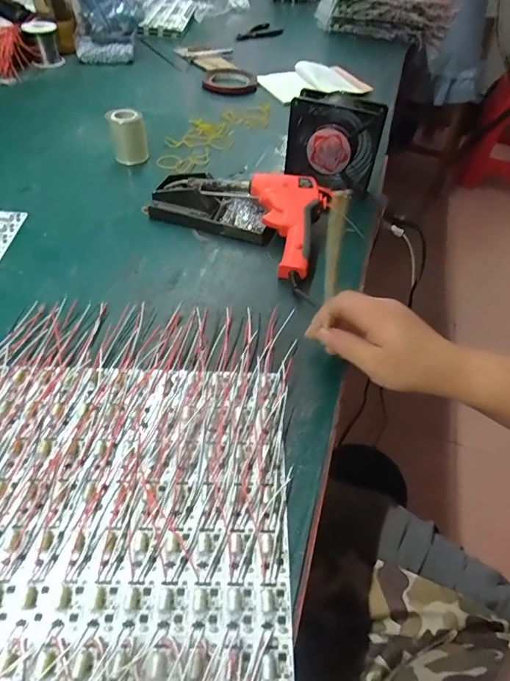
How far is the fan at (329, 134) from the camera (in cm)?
58.7
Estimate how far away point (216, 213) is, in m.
0.530
